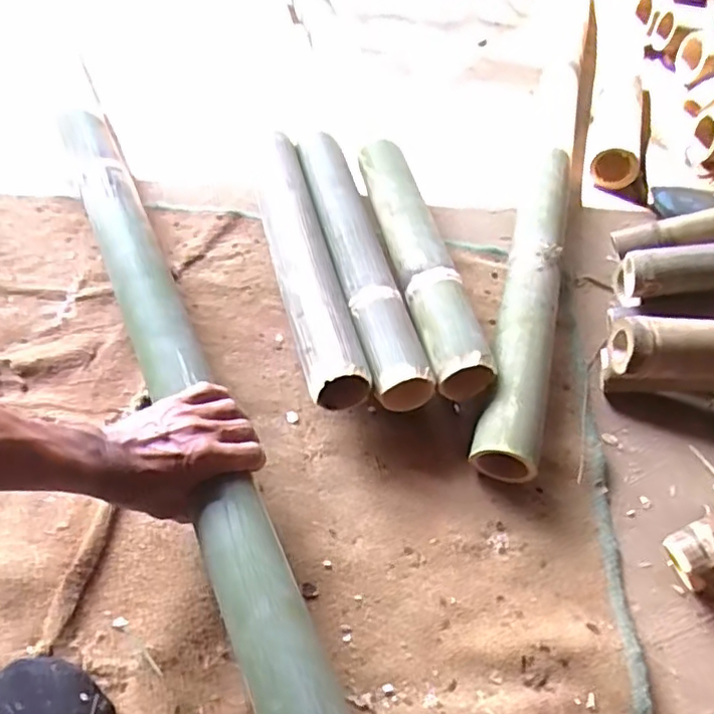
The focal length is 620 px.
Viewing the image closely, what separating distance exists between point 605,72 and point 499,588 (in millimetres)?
1001

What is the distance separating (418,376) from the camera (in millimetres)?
633

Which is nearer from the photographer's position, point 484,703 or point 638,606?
point 484,703

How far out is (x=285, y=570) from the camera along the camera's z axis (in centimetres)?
49.5

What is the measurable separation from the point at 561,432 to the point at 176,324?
434 mm

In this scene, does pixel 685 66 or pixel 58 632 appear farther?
pixel 685 66

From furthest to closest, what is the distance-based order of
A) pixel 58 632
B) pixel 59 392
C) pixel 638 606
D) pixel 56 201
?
1. pixel 56 201
2. pixel 59 392
3. pixel 638 606
4. pixel 58 632

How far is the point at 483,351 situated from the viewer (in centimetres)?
64.7

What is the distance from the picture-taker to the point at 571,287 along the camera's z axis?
0.822 m

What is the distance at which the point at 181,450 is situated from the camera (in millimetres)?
520

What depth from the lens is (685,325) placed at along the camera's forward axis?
56.5 cm

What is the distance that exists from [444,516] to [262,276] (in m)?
0.374

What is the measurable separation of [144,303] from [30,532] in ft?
0.799

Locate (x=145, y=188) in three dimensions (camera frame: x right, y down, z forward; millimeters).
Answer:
(-293, -233, 859)

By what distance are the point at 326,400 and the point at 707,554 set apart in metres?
0.389

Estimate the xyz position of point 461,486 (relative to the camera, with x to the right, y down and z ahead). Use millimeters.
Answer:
(110, 136, 654)

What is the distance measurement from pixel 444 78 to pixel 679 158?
434 mm

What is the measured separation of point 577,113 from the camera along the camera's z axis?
3.503ft

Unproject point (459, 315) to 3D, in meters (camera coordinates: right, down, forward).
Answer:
(0.112, -0.046, 0.678)

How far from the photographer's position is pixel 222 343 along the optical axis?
728 millimetres

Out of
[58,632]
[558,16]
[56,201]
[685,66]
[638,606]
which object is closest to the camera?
[58,632]

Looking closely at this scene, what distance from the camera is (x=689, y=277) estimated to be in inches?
27.82

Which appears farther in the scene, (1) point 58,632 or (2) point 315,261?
(2) point 315,261
